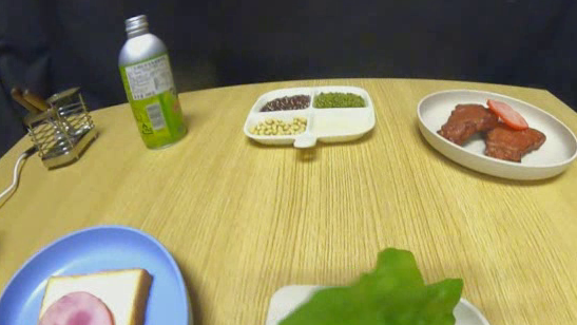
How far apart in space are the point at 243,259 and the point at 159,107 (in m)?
0.269

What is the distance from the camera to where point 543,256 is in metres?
0.212

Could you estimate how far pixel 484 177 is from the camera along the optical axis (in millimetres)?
317

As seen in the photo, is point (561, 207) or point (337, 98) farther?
point (337, 98)

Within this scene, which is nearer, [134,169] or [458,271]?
[458,271]

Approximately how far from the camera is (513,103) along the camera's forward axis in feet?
1.341

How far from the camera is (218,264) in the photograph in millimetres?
254

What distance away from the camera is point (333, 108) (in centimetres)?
46.4

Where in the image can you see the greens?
(376, 321)

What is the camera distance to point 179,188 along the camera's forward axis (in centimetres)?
36.2

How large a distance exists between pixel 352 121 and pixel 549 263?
0.289m

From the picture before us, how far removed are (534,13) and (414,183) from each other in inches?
20.50

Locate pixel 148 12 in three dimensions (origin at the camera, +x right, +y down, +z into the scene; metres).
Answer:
(-0.317, -0.378, 0.632)

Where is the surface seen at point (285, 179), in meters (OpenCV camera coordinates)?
(-0.003, 0.020, 0.353)

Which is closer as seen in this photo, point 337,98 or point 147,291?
point 147,291

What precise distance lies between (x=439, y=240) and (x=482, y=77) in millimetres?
511

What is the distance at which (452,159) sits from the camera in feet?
1.158

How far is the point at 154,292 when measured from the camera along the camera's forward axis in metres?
0.222
